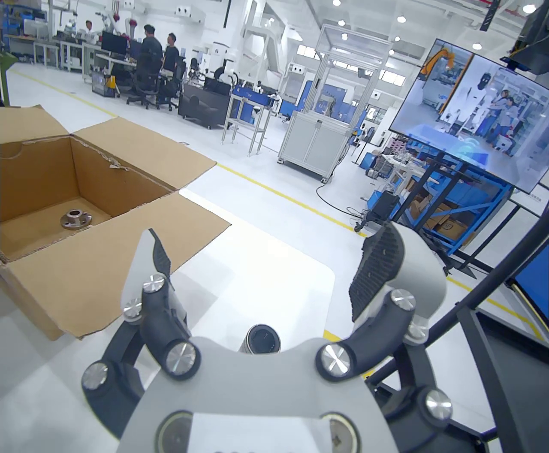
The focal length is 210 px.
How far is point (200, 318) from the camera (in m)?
0.35
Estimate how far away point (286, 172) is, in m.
3.18
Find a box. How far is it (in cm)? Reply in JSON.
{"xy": [65, 274], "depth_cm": 19.1}
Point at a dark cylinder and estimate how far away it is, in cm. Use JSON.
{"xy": [261, 339], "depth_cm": 28.9}
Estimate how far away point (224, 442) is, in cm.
4.0
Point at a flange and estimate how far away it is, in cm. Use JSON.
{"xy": [76, 219], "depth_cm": 41.0}
